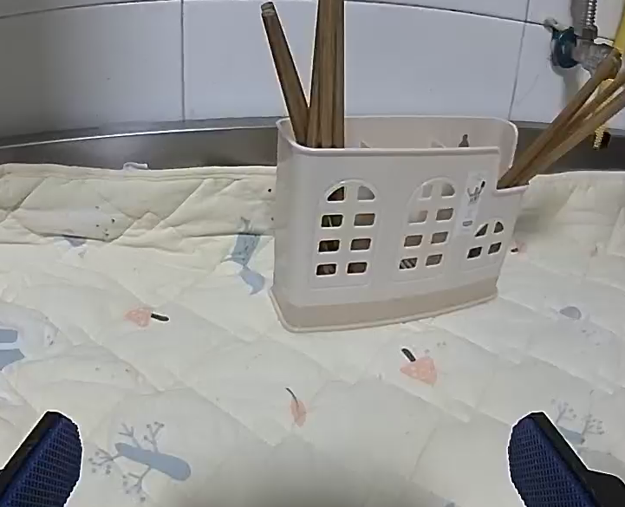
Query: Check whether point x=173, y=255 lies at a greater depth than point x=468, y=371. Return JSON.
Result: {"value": true}
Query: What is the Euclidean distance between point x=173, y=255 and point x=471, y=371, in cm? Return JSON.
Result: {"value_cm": 25.8}
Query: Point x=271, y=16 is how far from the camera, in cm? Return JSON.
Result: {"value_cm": 25.3}
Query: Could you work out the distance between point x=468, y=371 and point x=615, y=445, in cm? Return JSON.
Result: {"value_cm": 12.0}
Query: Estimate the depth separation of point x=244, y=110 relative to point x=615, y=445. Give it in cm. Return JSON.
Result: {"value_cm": 15.6}
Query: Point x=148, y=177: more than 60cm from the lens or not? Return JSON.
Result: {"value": false}
